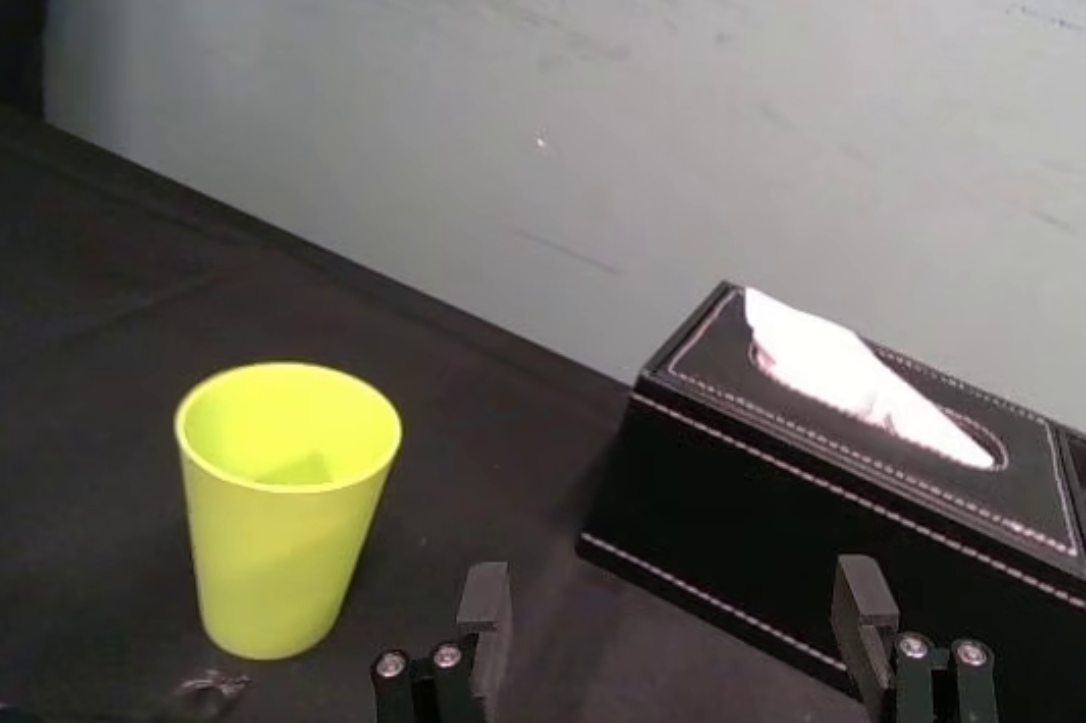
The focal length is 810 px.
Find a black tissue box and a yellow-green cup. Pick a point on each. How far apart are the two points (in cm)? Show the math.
Black tissue box: pixel (1076, 557), depth ≈ 27.7 cm
Yellow-green cup: pixel (290, 445), depth ≈ 27.7 cm
Difference in the image plane ≈ 27.6 cm
Depth difference = 27.7 - 27.7 = 0.0 cm
Straight-line distance = sqrt(difference in the image plane^2 + depth difference^2) = sqrt(27.6^2 + 0.0^2) = 27.6 cm
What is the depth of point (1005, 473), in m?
0.316
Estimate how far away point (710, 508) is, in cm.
31.2
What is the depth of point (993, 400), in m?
0.375
